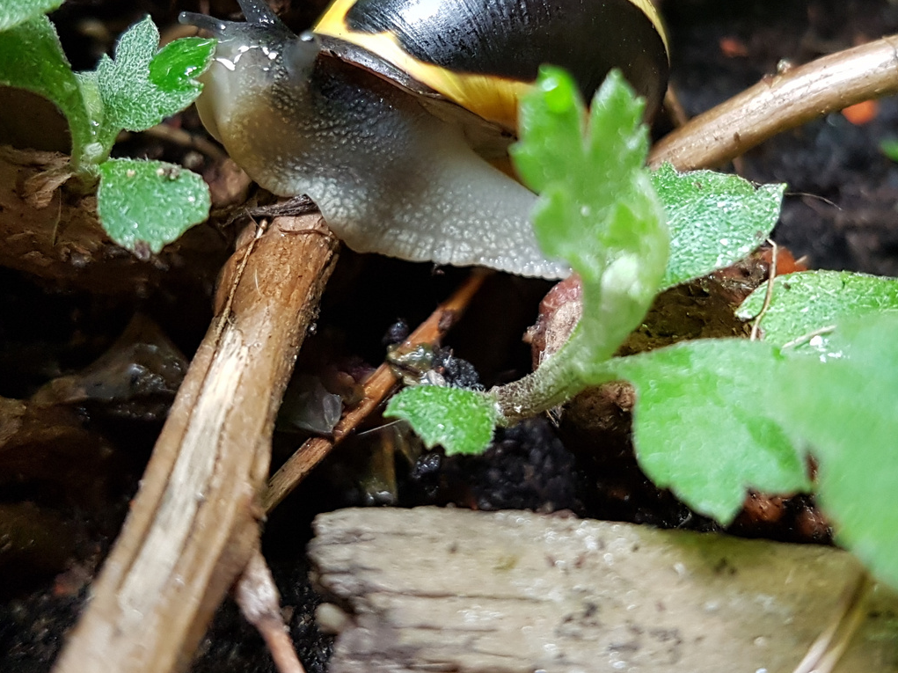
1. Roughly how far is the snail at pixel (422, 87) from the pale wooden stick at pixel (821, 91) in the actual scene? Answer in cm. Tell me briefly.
Straight line: 2.6 cm.
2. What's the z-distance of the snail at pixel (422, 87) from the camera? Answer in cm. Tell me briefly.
Around 8.0 cm.
